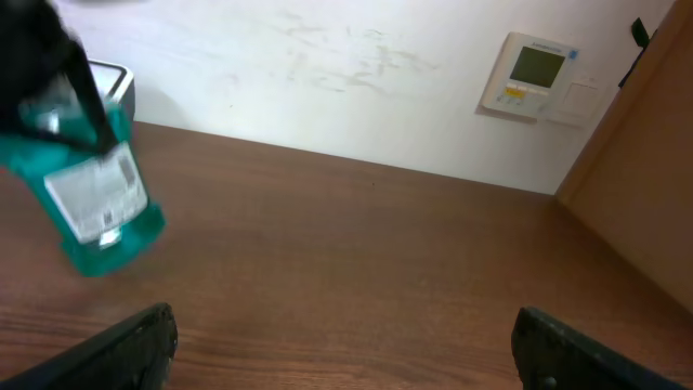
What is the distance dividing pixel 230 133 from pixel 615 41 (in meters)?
0.677

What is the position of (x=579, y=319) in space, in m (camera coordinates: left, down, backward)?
(-0.271, 0.144, -0.399)

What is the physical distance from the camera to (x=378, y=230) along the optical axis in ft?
1.502

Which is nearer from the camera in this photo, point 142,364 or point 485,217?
point 142,364

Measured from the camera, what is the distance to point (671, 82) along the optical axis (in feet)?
1.811

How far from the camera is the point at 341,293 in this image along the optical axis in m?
0.344

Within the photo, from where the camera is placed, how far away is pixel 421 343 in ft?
1.026

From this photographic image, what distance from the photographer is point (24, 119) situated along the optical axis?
0.618ft

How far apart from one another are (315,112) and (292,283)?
347mm

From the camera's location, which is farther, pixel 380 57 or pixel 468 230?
pixel 380 57

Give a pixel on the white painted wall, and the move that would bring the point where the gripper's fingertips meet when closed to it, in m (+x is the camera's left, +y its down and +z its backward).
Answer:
[324, 75], offset (0.031, -0.228, -0.479)

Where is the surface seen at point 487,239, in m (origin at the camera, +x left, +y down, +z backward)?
(-0.209, 0.067, -0.507)

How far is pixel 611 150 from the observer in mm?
632

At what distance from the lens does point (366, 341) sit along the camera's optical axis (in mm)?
301

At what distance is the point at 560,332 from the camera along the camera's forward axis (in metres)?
0.076

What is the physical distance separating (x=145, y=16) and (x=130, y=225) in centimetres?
38.0

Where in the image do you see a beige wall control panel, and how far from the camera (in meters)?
(538, 74), 0.604 meters

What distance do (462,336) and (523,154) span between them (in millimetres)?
474

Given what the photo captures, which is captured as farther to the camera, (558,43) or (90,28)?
(558,43)
